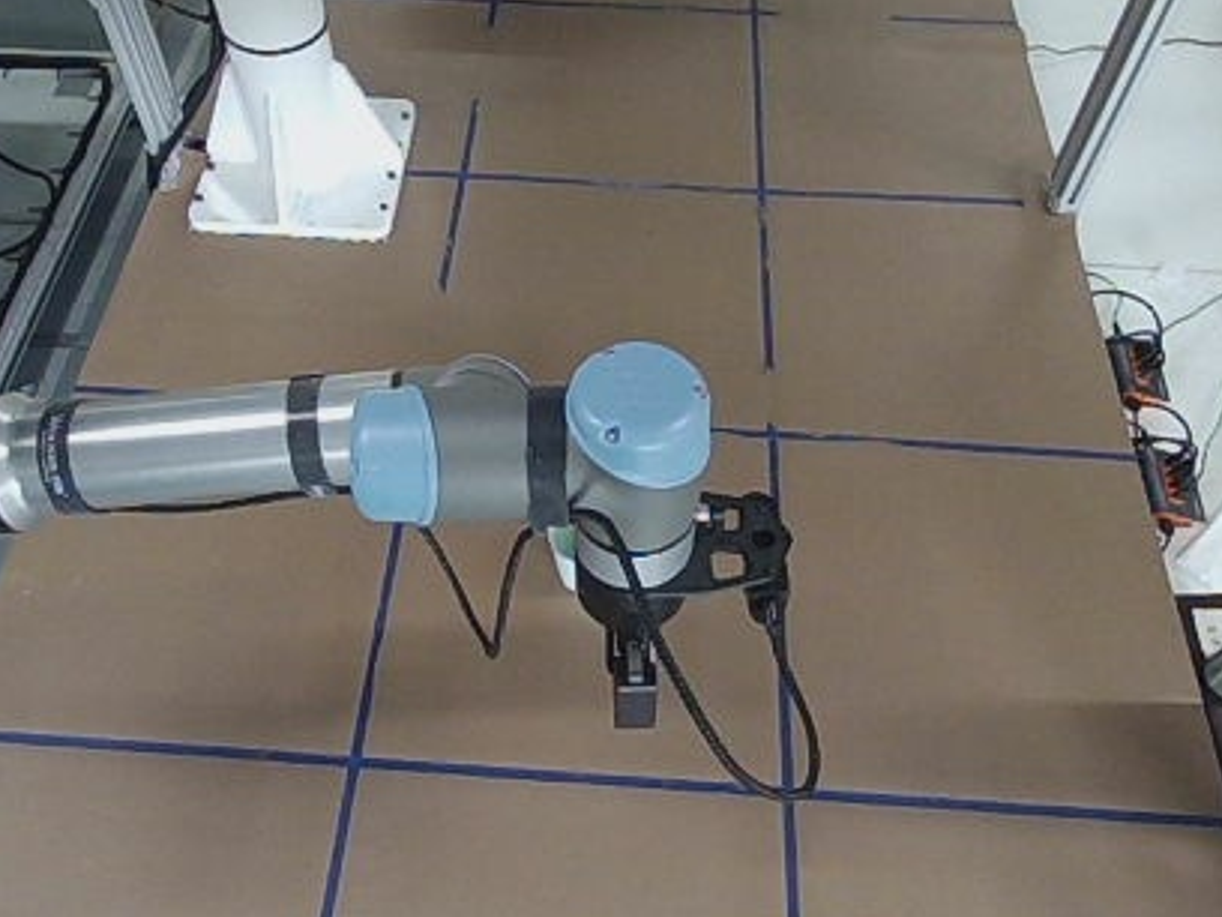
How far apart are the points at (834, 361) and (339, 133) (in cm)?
68.4
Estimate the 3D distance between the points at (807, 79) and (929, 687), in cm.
93.7
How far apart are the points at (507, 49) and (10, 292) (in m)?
1.304
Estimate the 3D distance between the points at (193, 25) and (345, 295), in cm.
36.6
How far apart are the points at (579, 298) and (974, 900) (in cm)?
77.7
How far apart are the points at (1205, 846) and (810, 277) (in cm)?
74.2
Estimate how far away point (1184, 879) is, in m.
0.962
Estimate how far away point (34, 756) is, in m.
1.025
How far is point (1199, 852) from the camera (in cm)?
97.5
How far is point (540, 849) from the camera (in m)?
0.977
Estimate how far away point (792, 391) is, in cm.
127.1
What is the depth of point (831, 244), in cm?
140.4
